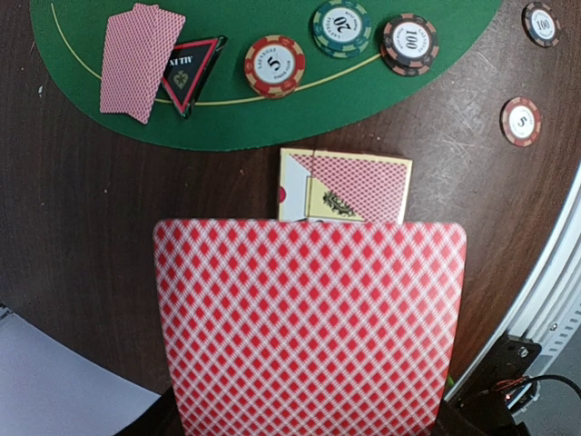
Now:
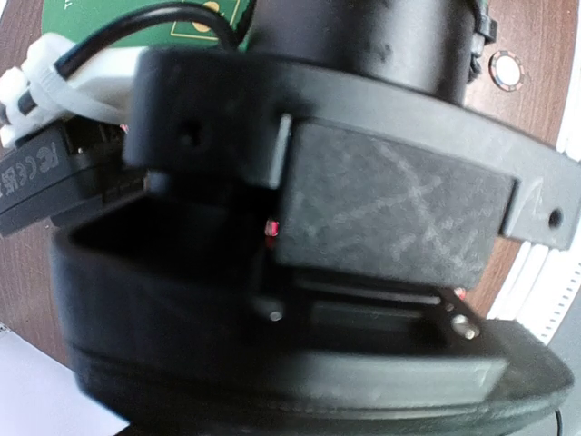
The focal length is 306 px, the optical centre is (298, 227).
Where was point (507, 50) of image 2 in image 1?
[541, 2]
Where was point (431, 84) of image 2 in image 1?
out of view
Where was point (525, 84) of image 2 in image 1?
[561, 40]
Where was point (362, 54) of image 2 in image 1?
moved
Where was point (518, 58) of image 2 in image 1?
[553, 12]
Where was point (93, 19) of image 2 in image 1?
out of view
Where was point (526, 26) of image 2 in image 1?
out of view
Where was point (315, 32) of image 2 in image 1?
moved
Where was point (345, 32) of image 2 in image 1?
moved
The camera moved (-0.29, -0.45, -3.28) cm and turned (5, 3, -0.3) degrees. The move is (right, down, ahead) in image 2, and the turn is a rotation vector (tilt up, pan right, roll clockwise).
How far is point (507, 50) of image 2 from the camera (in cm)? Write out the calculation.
Same point in image 1: (541, 2)
Lens distortion: too large to triangulate
Depth ~ 20.7 cm
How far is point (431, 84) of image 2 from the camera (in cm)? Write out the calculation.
Same point in image 1: out of view, so can't triangulate
Depth ~ 4.5 cm
